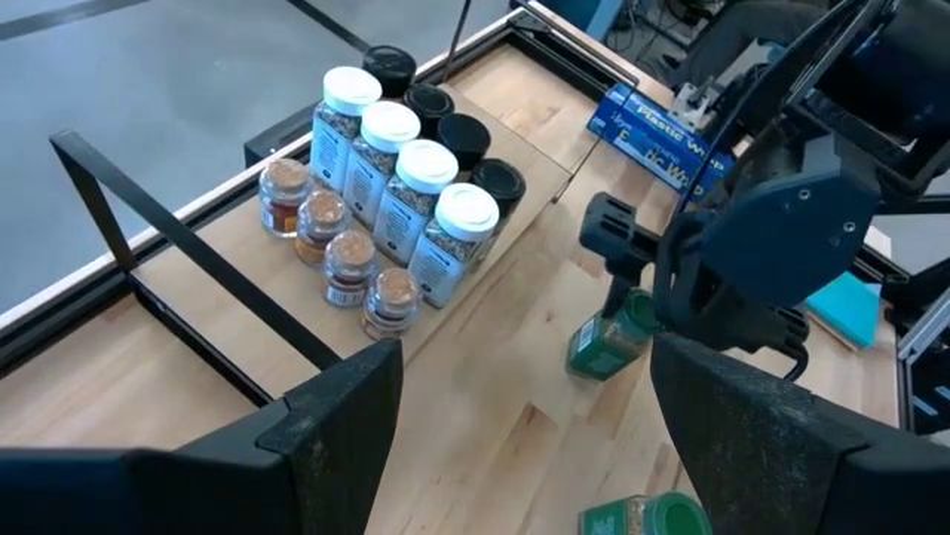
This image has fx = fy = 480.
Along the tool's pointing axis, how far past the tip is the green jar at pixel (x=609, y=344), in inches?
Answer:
To be level with the green jar at pixel (x=609, y=344), the gripper must still advance 10.9 inches.
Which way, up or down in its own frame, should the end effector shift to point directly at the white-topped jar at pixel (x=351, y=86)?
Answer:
In the gripper frame, the vertical direction toward the white-topped jar at pixel (x=351, y=86) is up.
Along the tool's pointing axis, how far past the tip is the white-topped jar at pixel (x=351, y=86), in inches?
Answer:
To be level with the white-topped jar at pixel (x=351, y=86), the gripper must still advance 12.0 inches.
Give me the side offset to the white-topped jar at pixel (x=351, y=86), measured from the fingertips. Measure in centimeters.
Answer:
For the fingers to line up with the white-topped jar at pixel (x=351, y=86), the hand should shift 11.1 centimeters left.
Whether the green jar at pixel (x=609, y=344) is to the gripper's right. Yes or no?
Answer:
yes
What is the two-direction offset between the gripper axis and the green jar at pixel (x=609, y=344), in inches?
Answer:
In the gripper's frame, pointing the fingers straight at the green jar at pixel (x=609, y=344) calls for a shift of 4.1 inches right and 5.8 inches down.
